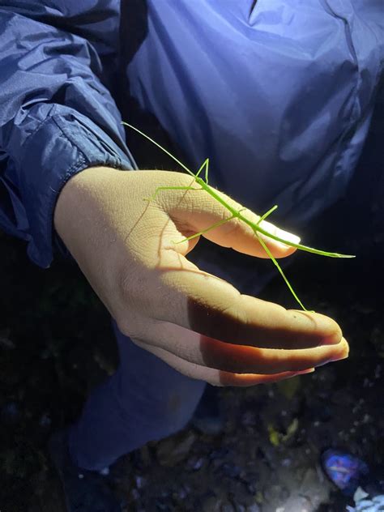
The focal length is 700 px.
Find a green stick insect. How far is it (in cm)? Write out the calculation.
Location: (234, 214)
Edge pixels: (122, 123), (354, 256)
Span in the image = √((354 − 122)² + (256 − 123)²) = 267 px
Actual span ≈ 13.3 cm
Depth = focal length × actual span / span in the image = 700 × 13.3 / 267 = 34.9 cm
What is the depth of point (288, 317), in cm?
33.6
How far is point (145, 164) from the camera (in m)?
0.481
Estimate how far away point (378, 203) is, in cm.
48.9
